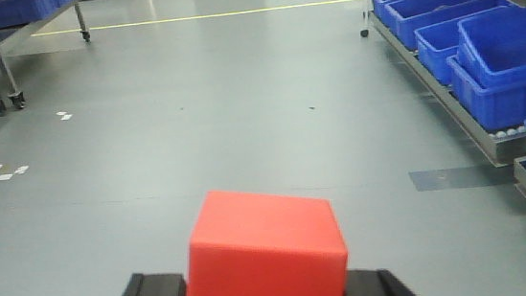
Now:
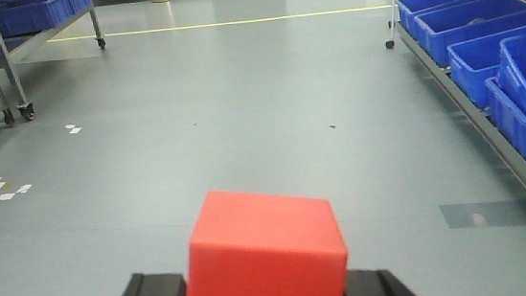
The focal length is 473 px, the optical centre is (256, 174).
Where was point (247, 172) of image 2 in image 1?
[233, 150]
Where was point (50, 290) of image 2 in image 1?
[54, 256]
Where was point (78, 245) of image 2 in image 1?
[77, 217]
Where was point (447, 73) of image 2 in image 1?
[416, 55]
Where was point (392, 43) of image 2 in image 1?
[366, 32]
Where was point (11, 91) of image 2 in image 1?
[2, 81]
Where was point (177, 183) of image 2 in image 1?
[168, 161]
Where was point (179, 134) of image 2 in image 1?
[167, 118]
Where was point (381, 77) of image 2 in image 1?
[357, 62]
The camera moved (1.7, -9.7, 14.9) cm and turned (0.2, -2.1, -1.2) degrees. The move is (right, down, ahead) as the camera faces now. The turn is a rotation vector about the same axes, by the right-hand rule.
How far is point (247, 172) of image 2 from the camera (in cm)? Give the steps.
Match in image 1: (233, 150)
Lens distortion: small
Without the rotation = (233, 150) rotated by (-0.2, 2.1, 1.2) degrees = (251, 151)
Parallax in y = 151 - 172 = -21 px
Pixels from centre = 151 - 174 = -23 px
Depth = (focal length × move down - pixels from centre × move ahead) / parallax = (473 × (-9.7) - (-23) × 14.9) / (-21) = (-4588.1 - (-342.7)) / (-21) = -4245.4 / (-21) = 202.2 cm
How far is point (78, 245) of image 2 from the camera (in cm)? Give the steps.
Match in image 1: (77, 217)
Lens distortion: small
Without the rotation = (77, 217) rotated by (-0.2, 2.1, 1.2) degrees = (96, 215)
Parallax in y = 215 - 245 = -30 px
Pixels from centre = 215 - 174 = 41 px
Depth = (focal length × move down - pixels from centre × move ahead) / parallax = (473 × (-9.7) - 41 × 14.9) / (-30) = (-4588.1 - 610.9) / (-30) = -5199 / (-30) = 173.3 cm
